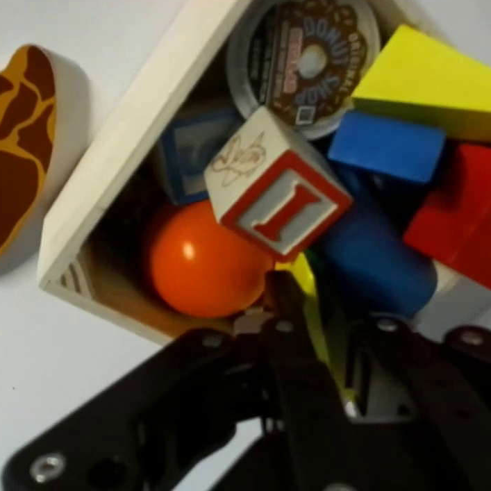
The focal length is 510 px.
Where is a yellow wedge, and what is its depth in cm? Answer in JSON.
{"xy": [457, 88], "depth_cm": 13.8}
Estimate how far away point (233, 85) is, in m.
0.153
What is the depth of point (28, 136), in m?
0.179
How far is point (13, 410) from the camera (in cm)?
23.9
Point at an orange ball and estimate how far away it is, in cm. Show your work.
Location: (203, 262)
Edges: (148, 219), (248, 306)
Apparent size = √((248 - 148)² + (306 - 219)²) = 133 px
Actual size ≈ 4.7 cm
Depth = focal length × actual size / apparent size = 510 × 4.7 / 133 = 18.0 cm
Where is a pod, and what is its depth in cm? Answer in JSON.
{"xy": [317, 64], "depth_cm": 15.5}
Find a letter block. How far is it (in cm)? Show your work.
Location: (279, 185)
Edges: (222, 148), (321, 232)
Apparent size = √((321 - 222)² + (232 - 148)²) = 130 px
Actual size ≈ 4.0 cm
Depth = focal length × actual size / apparent size = 510 × 4.0 / 130 = 15.7 cm
